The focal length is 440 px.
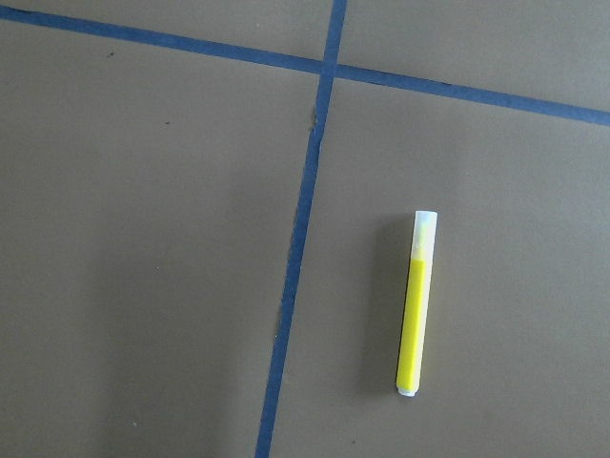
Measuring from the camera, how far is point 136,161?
32.4cm

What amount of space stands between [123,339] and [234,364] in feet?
0.273

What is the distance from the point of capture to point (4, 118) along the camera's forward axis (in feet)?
1.057

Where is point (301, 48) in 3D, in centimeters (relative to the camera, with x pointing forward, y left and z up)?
(32.9, 0.3, 13.4)

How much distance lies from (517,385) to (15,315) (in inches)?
14.70

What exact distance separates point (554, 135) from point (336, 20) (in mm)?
186

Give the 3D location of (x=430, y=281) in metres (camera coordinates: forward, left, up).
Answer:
(0.329, -0.093, -0.040)

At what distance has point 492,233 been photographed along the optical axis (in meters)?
0.331

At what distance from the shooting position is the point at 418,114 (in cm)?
33.1

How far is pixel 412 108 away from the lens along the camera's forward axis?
1.085ft

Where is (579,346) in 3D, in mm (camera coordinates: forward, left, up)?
(332, -206, -90)

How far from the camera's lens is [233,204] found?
0.326 meters

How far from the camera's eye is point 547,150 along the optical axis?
0.333m

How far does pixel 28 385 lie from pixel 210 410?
0.437 feet

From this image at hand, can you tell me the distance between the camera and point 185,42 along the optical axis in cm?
32.7

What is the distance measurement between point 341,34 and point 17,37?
0.787 feet

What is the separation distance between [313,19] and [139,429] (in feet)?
1.078

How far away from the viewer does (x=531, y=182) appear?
333 mm
